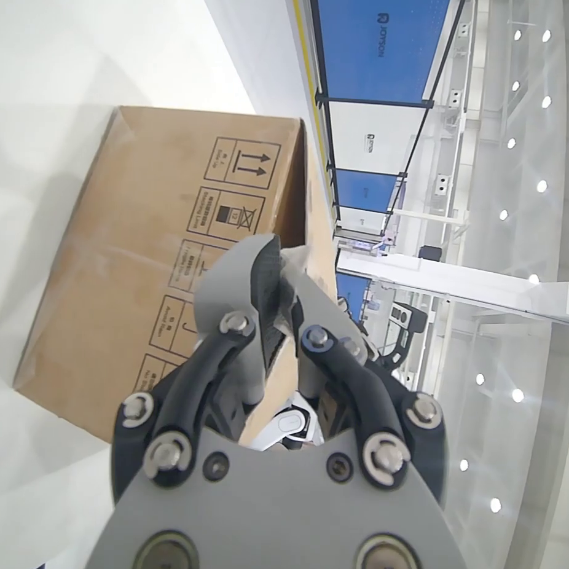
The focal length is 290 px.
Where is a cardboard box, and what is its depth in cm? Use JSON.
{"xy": [176, 186], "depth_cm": 20.3}
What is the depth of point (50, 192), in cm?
20.6
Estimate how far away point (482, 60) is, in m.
5.381
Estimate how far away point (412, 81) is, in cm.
247.9
